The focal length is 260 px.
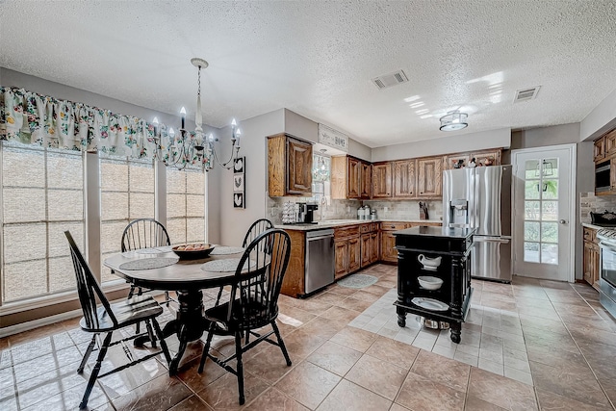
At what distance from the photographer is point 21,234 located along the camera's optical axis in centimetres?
260

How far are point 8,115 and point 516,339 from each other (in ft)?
16.9

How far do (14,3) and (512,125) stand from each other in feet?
19.0

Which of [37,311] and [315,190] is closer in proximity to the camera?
[37,311]

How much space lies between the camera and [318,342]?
7.54 feet

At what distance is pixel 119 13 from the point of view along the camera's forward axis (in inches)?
70.1

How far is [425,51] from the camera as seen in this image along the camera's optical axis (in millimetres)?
2186

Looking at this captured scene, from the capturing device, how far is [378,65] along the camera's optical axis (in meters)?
2.42

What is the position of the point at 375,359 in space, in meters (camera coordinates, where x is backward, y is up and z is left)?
(-2.04, -1.23, -0.54)

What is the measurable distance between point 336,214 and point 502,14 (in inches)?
155

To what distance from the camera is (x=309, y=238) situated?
11.2ft

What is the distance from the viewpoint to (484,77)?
2.61 meters

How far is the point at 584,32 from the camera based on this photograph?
6.29ft

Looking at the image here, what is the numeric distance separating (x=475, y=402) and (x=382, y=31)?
8.59ft

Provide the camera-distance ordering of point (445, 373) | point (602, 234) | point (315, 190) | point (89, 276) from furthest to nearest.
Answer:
1. point (315, 190)
2. point (602, 234)
3. point (445, 373)
4. point (89, 276)

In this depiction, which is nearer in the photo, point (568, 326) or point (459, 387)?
point (459, 387)

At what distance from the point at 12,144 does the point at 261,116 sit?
8.70 feet

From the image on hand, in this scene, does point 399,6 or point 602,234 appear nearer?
point 399,6

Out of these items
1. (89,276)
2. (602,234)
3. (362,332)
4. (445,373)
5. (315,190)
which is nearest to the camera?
(89,276)

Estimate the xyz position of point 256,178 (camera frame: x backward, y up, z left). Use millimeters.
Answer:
(-3803, 401, 767)

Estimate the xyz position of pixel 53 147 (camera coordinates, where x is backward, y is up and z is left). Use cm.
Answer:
(-274, 62, 274)

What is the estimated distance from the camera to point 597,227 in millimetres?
3375

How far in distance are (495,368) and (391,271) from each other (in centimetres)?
274
